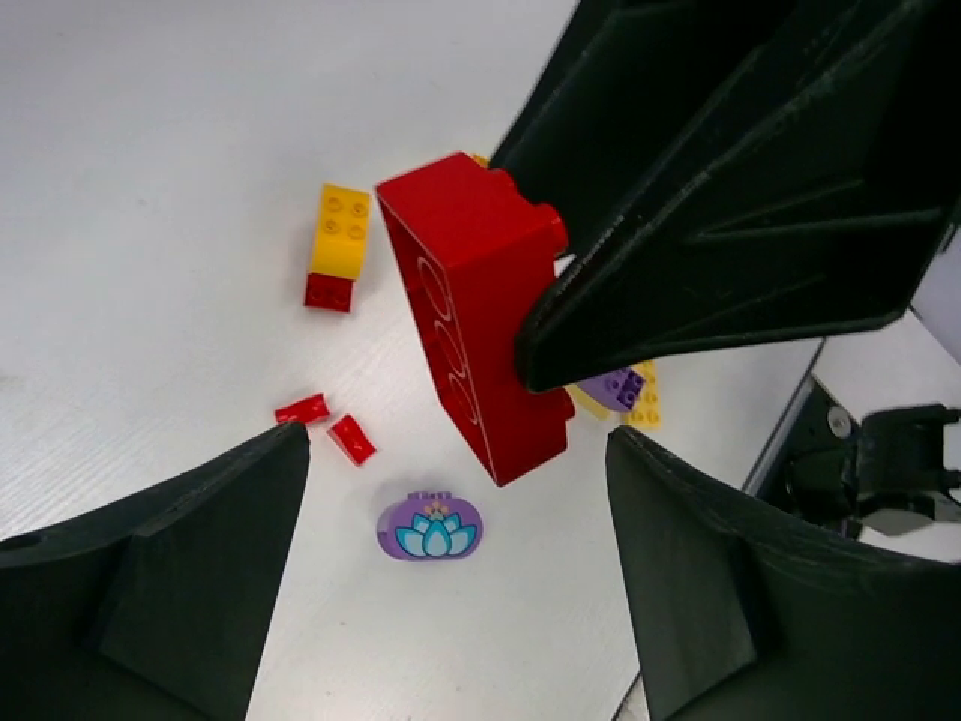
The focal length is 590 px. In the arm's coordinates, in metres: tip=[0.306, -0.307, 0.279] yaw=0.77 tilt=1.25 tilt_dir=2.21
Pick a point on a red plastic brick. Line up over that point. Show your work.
Red plastic brick: pixel (475, 248)
Going straight down, the gripper lands at: (453, 436)
Offset right in the image ≈ -0.021 m (measured parallel to the ground, though from here the point appears right of the landing spot)
Offset up in the image ≈ 0.013 m
Image right, in the arm's axes = (cos(yaw), sin(yaw)) = (cos(0.77), sin(0.77)) = (0.718, 0.696)
Image up, in the arm's axes = (-sin(yaw), cos(yaw)) = (-0.696, 0.718)
Move = offset right × image right + offset up × image up = -0.021 × (0.718, 0.696) + 0.013 × (-0.696, 0.718) = (-0.024, -0.005) m
Goal = tip + move = (0.306, -0.307) + (-0.024, -0.005) = (0.282, -0.312) m
Length of the move = √((-0.024)² + (-0.005)²) = 0.025 m
Lined up to begin with (within 0.02 m)? 0.025 ≥ 0.02, so no
